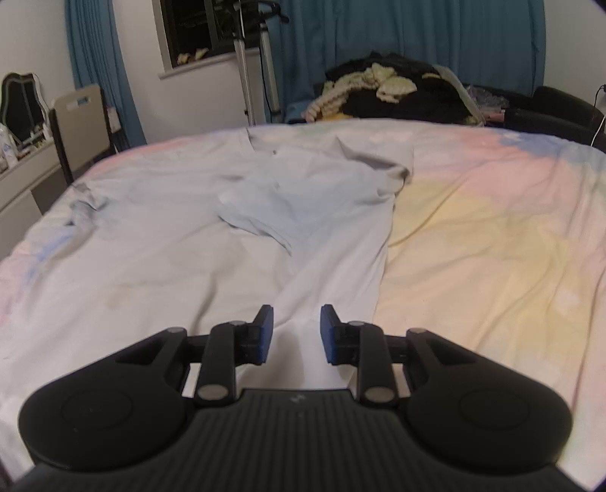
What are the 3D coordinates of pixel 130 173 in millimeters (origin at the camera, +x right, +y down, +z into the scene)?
(-330, -142, 485)

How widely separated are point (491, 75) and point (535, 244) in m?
1.590

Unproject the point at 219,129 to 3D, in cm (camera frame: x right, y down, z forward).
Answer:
(-46.9, -70.6, 160.0)

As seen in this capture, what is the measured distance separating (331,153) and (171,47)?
169.7cm

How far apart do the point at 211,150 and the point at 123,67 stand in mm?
1605

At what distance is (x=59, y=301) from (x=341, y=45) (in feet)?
5.148

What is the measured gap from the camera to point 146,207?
37.3cm

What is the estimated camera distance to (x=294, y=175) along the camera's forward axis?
374mm

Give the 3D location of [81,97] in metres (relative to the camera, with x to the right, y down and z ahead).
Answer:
(-0.935, -0.643, 0.843)

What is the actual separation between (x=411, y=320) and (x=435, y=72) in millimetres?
1296

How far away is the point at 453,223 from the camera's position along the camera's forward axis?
281 mm

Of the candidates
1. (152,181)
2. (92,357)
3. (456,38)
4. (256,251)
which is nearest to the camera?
(92,357)

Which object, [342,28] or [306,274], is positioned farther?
[342,28]

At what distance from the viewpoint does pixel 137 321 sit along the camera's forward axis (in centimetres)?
20.6

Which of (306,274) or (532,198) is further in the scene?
(532,198)

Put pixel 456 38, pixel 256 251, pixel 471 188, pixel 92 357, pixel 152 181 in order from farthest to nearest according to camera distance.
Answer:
pixel 456 38
pixel 152 181
pixel 471 188
pixel 256 251
pixel 92 357

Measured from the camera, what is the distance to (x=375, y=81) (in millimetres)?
1039

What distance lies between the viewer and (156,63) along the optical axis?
1351mm

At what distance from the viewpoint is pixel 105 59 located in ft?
3.968

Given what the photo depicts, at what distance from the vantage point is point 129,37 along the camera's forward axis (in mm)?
1209

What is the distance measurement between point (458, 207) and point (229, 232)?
0.897ft

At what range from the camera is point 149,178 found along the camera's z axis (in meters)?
0.451
